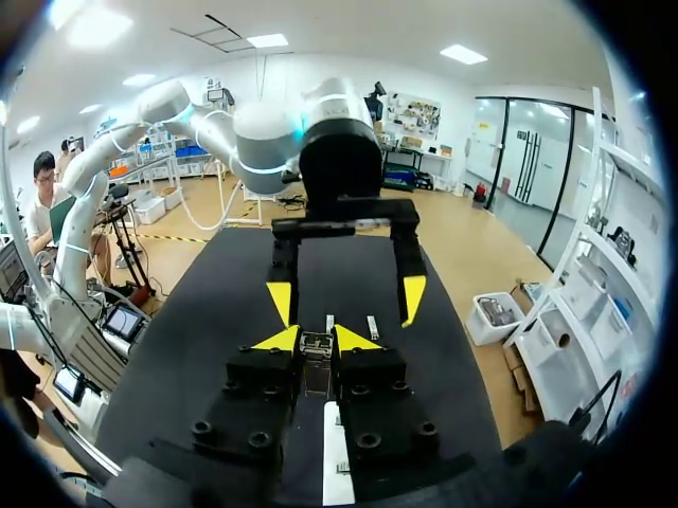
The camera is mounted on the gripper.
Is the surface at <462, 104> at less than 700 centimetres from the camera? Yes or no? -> Yes.
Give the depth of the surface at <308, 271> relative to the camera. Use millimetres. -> 551 millimetres.
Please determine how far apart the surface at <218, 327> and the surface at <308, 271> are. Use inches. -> 10.1 inches.
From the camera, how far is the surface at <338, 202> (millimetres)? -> 202 millimetres.
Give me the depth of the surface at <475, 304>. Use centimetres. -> 118.6 centimetres.
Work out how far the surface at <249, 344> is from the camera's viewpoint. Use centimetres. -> 36.1 centimetres.
